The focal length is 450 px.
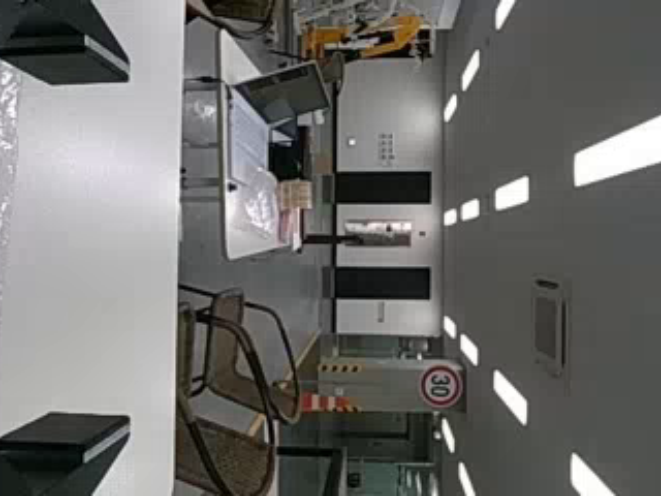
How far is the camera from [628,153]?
9.006 feet

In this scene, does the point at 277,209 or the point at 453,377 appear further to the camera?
the point at 453,377

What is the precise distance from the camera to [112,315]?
0.491 meters

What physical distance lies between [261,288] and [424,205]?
5600 mm

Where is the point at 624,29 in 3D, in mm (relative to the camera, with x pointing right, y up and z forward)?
(1952, 1449, 2868)

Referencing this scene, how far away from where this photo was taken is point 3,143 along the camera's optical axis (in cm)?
33.4

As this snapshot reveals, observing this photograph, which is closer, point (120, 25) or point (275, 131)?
point (120, 25)

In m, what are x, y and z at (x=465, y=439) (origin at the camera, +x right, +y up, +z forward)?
(2.281, -3.222, 7.460)

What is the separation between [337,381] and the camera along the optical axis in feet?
26.274

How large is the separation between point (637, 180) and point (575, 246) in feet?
3.115

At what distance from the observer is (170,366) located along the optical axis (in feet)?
2.026

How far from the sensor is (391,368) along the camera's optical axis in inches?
313.60

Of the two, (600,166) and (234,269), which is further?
(234,269)

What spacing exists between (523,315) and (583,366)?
55.12 inches

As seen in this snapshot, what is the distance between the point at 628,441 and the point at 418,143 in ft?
24.080

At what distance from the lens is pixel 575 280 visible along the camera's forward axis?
3559 mm

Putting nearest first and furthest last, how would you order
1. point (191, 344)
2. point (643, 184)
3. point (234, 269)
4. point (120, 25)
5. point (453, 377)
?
point (120, 25)
point (191, 344)
point (643, 184)
point (234, 269)
point (453, 377)

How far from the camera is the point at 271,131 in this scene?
5.133 ft

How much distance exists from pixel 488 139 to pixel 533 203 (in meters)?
2.085

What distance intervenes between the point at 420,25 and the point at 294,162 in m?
5.409

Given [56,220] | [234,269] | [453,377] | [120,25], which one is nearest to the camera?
[56,220]

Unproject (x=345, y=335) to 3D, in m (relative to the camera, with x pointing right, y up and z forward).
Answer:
(0.343, -1.910, 9.783)

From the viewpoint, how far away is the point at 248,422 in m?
4.340
